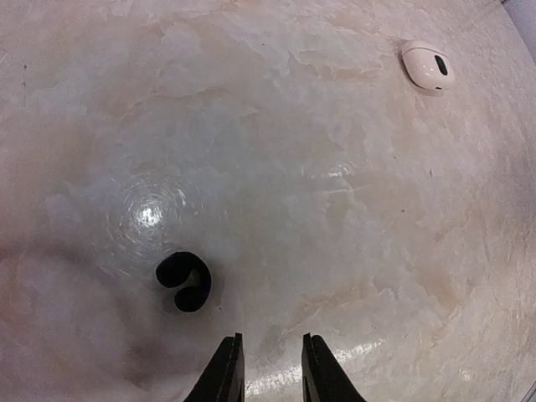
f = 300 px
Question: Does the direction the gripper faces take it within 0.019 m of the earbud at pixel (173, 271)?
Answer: no

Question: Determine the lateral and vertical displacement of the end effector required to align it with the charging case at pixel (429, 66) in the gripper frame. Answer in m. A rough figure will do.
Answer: right 0.13 m, then up 0.10 m

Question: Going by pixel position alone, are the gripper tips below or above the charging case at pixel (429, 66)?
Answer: below

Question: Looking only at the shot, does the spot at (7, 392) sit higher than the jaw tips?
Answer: no

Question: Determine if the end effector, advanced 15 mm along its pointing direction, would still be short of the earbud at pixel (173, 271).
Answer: yes

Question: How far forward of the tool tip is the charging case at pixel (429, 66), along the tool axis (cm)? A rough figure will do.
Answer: 16 cm

